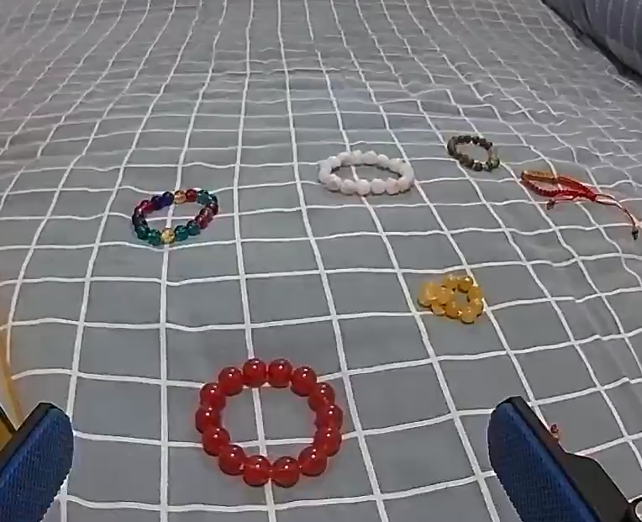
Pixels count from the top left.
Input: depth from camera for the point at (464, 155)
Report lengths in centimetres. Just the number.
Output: 46.5
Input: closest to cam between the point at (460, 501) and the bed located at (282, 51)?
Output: point at (460, 501)
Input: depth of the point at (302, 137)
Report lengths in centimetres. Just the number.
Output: 48.7
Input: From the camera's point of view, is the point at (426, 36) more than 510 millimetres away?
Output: Yes
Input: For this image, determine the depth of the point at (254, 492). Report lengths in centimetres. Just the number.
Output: 22.0
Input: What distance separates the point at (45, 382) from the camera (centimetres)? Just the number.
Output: 24.6
